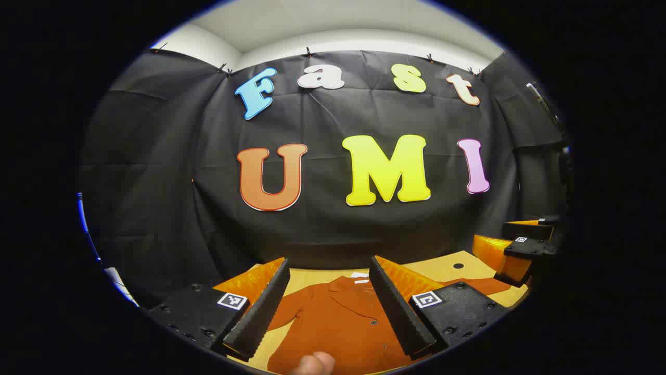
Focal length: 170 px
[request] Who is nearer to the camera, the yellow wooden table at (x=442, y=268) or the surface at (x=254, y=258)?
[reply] yellow wooden table at (x=442, y=268)
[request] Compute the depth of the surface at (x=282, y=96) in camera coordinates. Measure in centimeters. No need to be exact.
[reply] 64
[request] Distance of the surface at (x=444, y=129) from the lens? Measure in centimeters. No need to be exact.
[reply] 59
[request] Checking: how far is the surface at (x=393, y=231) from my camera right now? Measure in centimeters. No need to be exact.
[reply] 62
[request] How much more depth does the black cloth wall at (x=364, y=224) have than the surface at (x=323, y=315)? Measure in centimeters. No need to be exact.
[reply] 27
